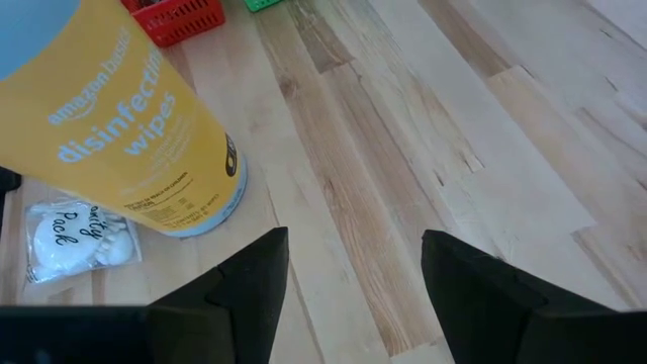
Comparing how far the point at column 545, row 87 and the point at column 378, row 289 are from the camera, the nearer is the point at column 378, row 289.
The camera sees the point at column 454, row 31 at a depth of 33.1 centimetres.
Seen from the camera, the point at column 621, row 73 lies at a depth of 27.8 centimetres.
